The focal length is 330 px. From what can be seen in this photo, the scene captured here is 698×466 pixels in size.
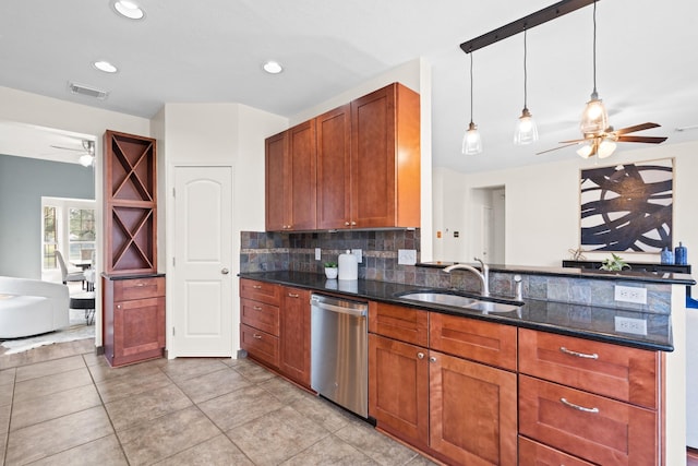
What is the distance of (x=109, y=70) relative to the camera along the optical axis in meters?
2.77

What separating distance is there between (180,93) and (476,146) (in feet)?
9.17

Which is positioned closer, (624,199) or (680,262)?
(680,262)

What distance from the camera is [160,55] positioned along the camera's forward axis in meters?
2.54

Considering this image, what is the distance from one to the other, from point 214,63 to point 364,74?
123 centimetres

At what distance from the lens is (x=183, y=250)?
3.45 meters

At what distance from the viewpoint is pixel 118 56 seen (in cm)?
255

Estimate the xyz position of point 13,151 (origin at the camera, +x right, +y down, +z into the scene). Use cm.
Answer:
(-560, -137, 553)

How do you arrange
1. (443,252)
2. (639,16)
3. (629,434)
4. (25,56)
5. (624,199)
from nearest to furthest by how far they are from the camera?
1. (629,434)
2. (639,16)
3. (25,56)
4. (624,199)
5. (443,252)

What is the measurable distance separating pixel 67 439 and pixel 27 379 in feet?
4.55

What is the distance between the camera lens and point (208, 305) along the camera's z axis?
3.44 meters

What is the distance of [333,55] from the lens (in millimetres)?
2533

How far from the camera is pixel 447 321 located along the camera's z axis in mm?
1770

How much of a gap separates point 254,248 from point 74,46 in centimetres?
218

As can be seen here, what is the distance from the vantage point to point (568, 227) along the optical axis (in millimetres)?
5887

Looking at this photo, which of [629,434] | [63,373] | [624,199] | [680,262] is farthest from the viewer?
[624,199]

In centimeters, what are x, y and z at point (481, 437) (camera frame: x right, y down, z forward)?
(65, 100, 163)

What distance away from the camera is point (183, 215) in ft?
11.3

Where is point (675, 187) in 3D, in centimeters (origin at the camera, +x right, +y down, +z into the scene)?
(484, -68, 491)

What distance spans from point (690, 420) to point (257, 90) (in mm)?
4002

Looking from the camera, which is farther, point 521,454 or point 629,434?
point 521,454

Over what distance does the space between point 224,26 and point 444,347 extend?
7.97ft

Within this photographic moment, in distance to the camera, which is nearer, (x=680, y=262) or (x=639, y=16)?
(x=639, y=16)
